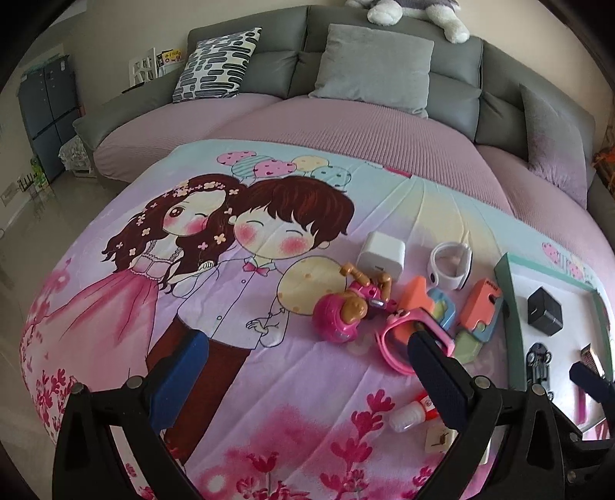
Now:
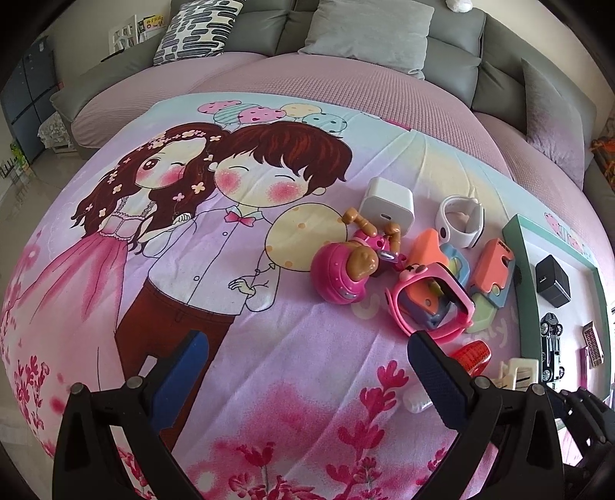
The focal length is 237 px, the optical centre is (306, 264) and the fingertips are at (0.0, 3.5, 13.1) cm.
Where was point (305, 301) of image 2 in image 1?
[308, 339]
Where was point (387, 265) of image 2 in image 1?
[378, 310]
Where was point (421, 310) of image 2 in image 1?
[406, 347]
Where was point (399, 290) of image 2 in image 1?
[385, 331]
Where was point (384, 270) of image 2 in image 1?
[376, 313]
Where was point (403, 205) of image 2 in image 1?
[394, 258]
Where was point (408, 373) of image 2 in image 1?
[394, 400]
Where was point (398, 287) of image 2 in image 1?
[385, 329]
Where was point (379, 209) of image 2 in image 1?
[372, 262]
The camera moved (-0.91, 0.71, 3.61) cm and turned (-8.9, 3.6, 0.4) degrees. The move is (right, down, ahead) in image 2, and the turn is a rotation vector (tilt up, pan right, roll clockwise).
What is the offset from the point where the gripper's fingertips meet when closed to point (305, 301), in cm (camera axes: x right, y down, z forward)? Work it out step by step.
Same point in image 1: (308, 339)
Lens distortion: small
With the camera's turn undone = (308, 339) rotated by (8.9, -3.6, -0.4) degrees = (294, 300)
Shift in x = 294 - 305 = -11 px
Pixels from centre = 294 - 306 = -12 px
Depth = (focal length * move right - pixels from centre * move ahead) / shift = (237 * (-0.91) - (-12) * 3.61) / (-11) = (-215.67 - (-43.32)) / (-11) = -172.35 / (-11) = 15.7 cm
Right of the camera = (x - centre x) * depth / focal length = (305 - 306) * 15.7 / 237 = -0.1 cm
Down from the camera = (y - centre y) * depth / focal length = (301 - 264) * 15.7 / 237 = 2.5 cm
From the fingertips = (right, down, depth) - fingertips = (-0.1, 2.5, 15.7) - (0.0, 3.5, 13.1) = (-0.1, -1.0, 2.6) cm
Between the fingers? no
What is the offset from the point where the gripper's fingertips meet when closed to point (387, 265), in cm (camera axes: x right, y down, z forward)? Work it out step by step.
Same point in image 1: (378, 310)
Lens distortion: small
With the camera's turn undone = (378, 310) rotated by (8.9, -3.6, -0.4) degrees = (361, 272)
Shift in x = 361 - 387 = -26 px
Pixels from centre = 361 - 306 = 55 px
Depth = (focal length * move right - pixels from centre * move ahead) / shift = (237 * (-0.91) - 55 * 3.61) / (-26) = (-215.67 - 198.55) / (-26) = -414.22 / (-26) = 15.9 cm
Right of the camera ~ 5.7 cm
Down from the camera ~ 0.0 cm
From the fingertips = (right, down, depth) - fingertips = (5.7, 0.0, 15.9) - (0.0, 3.5, 13.1) = (5.7, -3.5, 2.8) cm
Between the fingers? no
